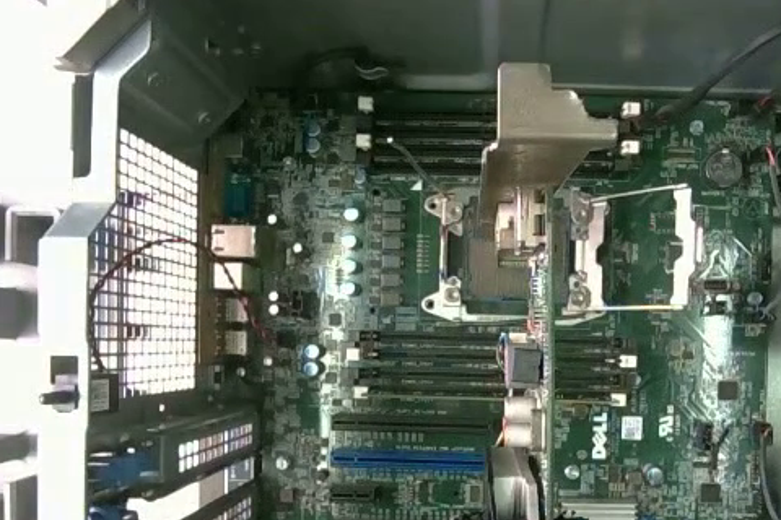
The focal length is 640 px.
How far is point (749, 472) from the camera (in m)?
0.357
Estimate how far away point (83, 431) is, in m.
0.216
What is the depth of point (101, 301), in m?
0.239
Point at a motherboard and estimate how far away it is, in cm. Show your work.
Pixel: (392, 353)
Edges: (221, 353), (764, 349)
Apparent size = √((764 - 221)² + (353 - 349)²) = 543 px
Real size ≈ 30.0 cm
Distance = focal length × real size / apparent size = 640 × 30.0 / 543 = 35.4 cm
